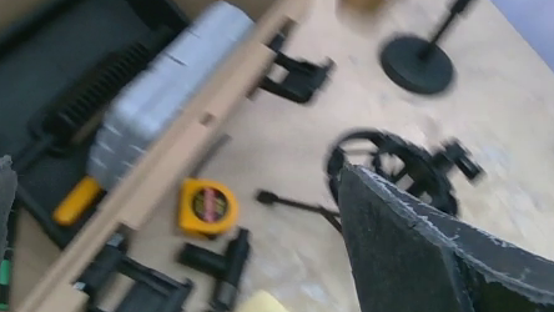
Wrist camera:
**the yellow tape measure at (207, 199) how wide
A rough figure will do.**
6 cm.

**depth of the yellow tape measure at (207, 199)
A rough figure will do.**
53 cm.

